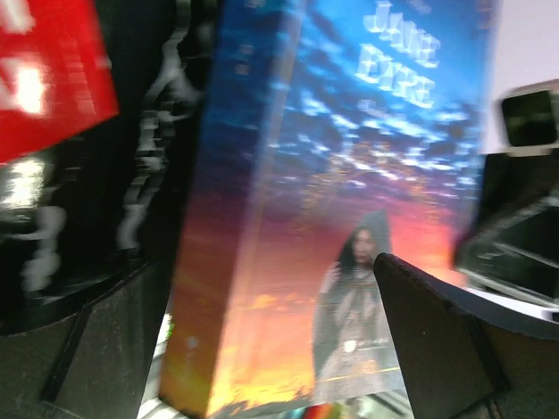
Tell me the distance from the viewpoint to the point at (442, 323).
90mm
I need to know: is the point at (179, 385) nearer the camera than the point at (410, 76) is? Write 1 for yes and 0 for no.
1
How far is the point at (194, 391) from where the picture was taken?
115mm
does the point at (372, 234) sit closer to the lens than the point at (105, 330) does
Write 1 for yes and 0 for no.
0
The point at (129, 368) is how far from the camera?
104mm
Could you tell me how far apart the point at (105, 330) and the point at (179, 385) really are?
42mm
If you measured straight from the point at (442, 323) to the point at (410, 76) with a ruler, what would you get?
100mm
